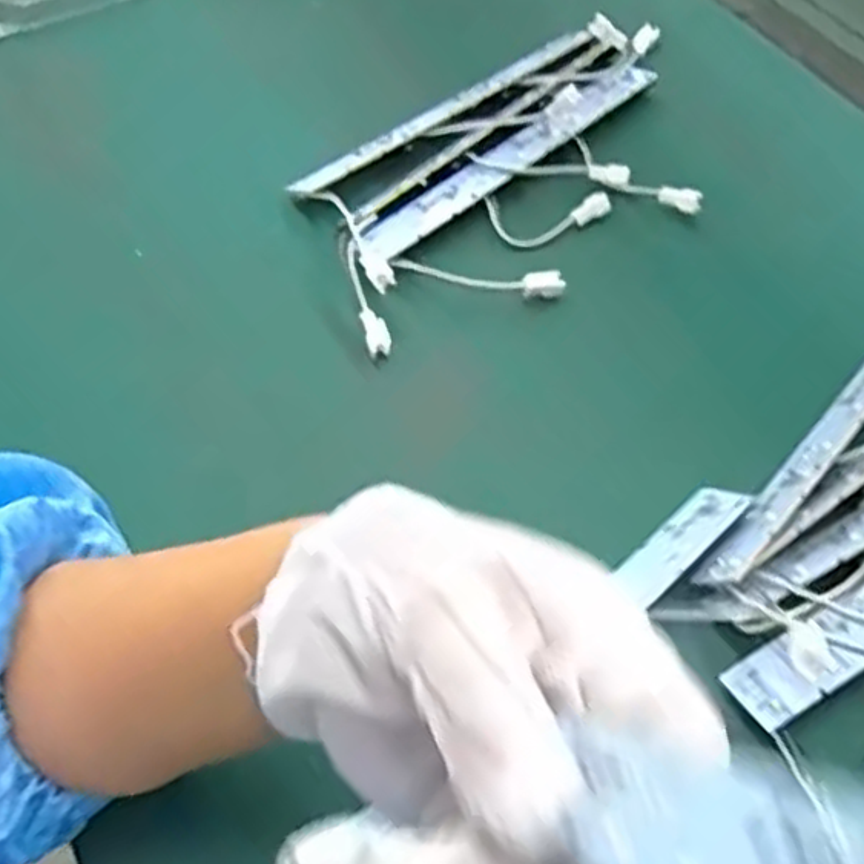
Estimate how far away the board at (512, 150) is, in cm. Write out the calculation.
Opposite edges: (365, 255), (644, 68)
Actual span ≈ 16.4 cm
Span in pixels = √((644 − 365)² + (255 − 68)²) = 336 px
Focal length ≈ 1010 px
Depth = focal length × actual span ÷ span in pixels = 1010 × 16.4 ÷ 336 = 49.3 cm
